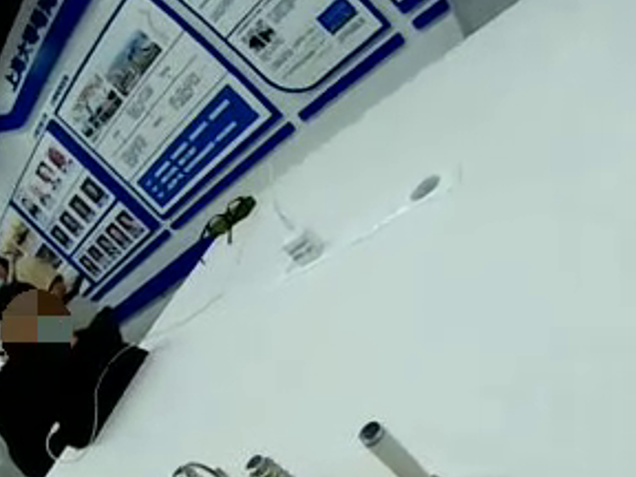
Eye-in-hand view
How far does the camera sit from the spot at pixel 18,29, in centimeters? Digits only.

233.7

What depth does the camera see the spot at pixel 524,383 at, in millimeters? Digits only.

219

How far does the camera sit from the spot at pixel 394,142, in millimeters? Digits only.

728

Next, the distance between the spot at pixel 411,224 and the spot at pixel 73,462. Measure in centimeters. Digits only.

60.9

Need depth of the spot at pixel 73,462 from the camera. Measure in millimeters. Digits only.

595

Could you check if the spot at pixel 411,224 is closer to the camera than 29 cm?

no

